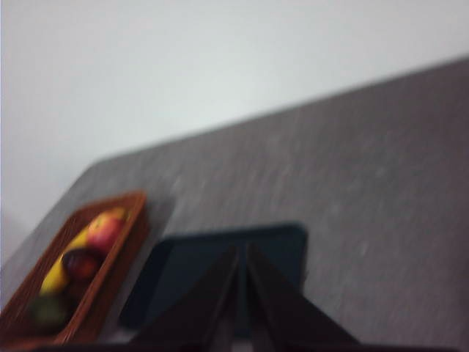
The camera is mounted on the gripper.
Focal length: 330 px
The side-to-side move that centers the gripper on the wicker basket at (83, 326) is 8 in to the left.
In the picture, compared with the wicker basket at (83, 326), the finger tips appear higher.
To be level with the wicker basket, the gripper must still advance 10 in.
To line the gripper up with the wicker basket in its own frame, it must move 11 in down.
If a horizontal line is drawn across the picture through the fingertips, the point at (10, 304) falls below it.
